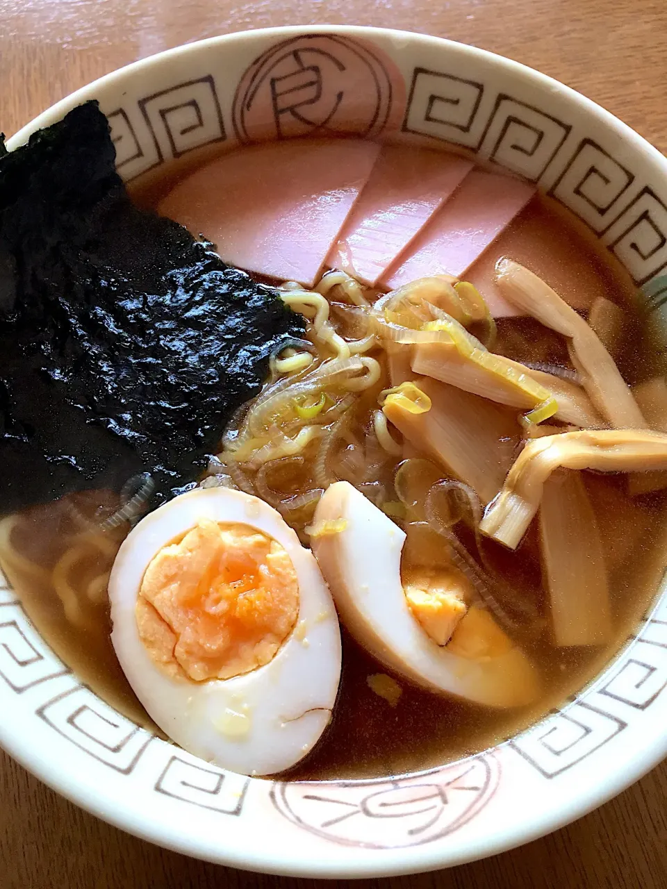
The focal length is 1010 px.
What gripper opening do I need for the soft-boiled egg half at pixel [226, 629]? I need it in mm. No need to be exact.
40 mm wide.
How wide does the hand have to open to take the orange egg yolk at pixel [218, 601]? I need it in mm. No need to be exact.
About 31 mm.
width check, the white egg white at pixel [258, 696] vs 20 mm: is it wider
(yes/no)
yes
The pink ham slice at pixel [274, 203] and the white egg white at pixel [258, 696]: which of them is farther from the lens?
The pink ham slice is further.
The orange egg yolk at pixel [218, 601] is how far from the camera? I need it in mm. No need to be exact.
Somewhere near 186 mm.
